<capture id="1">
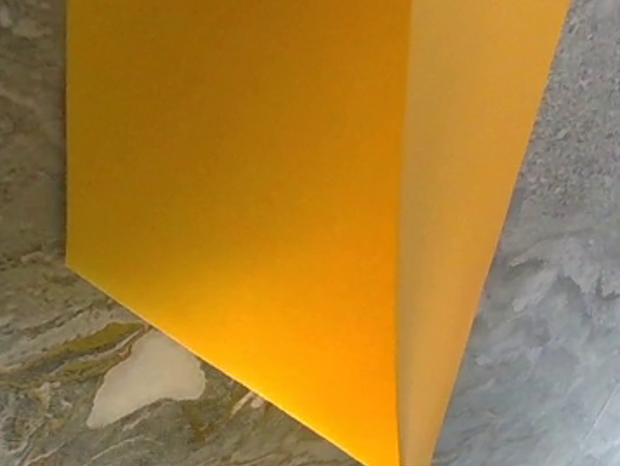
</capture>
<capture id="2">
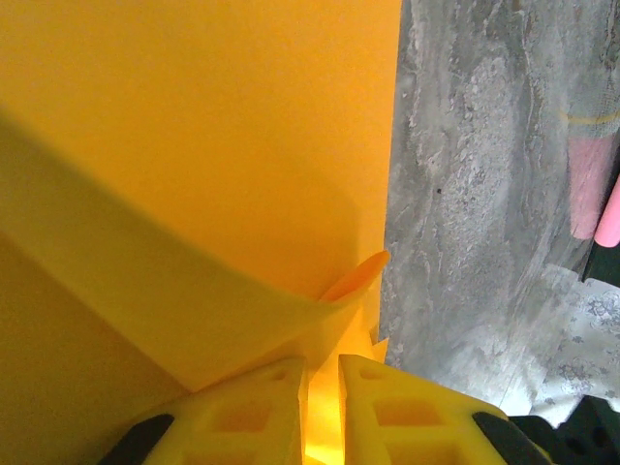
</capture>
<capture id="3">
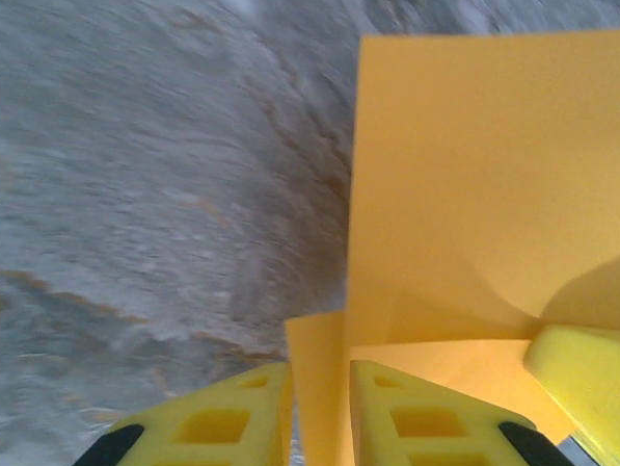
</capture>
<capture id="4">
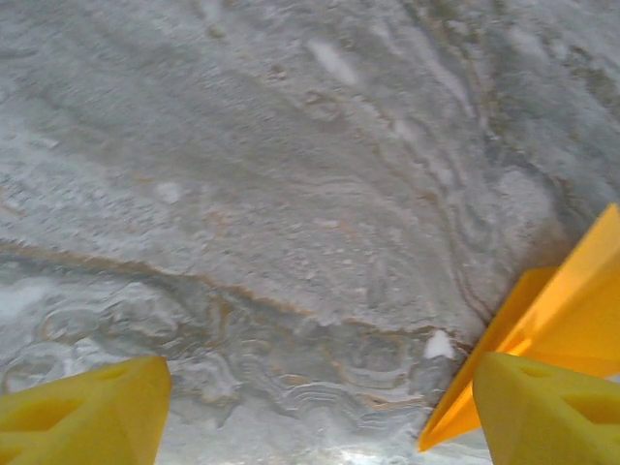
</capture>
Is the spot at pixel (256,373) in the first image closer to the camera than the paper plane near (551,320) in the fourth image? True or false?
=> true
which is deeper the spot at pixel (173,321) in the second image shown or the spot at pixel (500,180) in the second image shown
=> the spot at pixel (500,180) in the second image shown
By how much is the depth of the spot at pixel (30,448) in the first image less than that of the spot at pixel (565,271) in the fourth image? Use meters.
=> 0.131 m
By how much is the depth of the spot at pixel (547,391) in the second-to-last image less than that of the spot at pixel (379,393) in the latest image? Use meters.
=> 0.107 m
